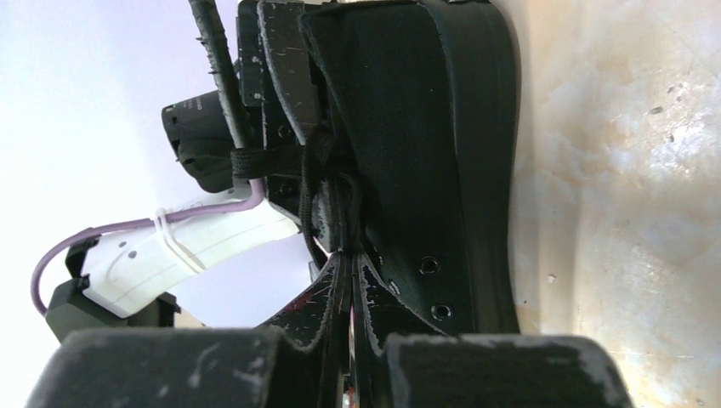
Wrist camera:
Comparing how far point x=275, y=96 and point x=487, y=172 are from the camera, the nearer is point x=487, y=172.
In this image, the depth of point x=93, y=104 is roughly 25 in.
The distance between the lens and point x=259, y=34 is 7 in.
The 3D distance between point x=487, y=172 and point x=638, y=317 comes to 3 in.
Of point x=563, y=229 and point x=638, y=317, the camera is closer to point x=638, y=317.
